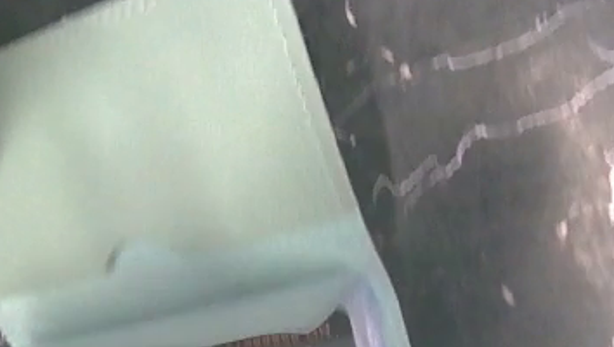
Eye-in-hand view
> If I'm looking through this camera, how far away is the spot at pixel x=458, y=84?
177 millimeters
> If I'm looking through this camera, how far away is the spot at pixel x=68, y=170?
170 millimeters
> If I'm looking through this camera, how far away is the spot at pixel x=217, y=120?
164 millimeters
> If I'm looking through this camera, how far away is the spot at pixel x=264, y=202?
167 millimeters
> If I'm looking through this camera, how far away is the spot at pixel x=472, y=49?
176 millimeters
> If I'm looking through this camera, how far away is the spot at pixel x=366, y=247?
169 millimeters
